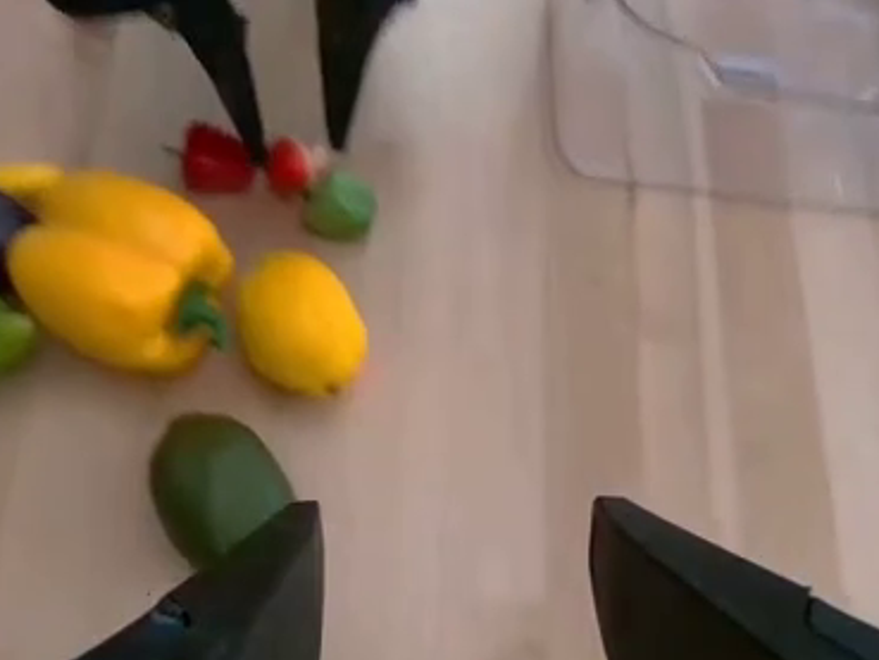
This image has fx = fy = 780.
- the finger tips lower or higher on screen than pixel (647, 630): higher
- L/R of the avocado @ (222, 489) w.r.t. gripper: left
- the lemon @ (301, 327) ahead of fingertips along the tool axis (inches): 9
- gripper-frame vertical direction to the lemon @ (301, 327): down
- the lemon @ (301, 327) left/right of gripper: left
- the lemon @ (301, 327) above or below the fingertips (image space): above
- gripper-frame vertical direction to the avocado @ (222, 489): down
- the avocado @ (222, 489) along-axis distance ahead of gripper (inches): 7
